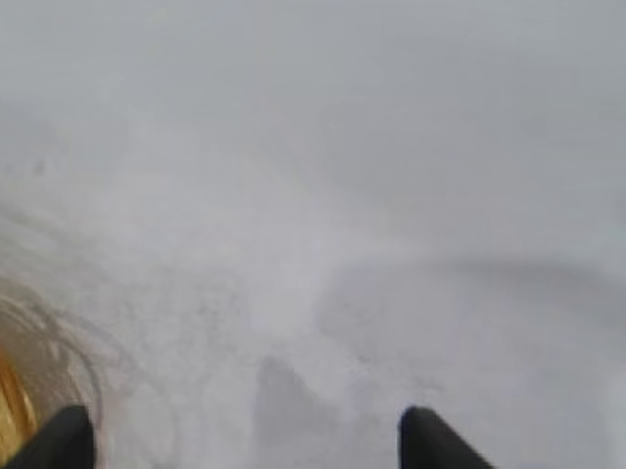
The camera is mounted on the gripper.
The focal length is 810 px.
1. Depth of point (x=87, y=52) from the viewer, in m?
About 0.265 m.
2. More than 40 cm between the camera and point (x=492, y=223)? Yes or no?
No.
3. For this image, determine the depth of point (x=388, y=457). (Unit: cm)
About 22.4 cm.
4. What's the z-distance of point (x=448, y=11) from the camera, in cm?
About 24.4 cm.
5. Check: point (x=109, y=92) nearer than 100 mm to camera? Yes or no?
No.
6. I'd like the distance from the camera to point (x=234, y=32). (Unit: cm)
About 25.6 cm.
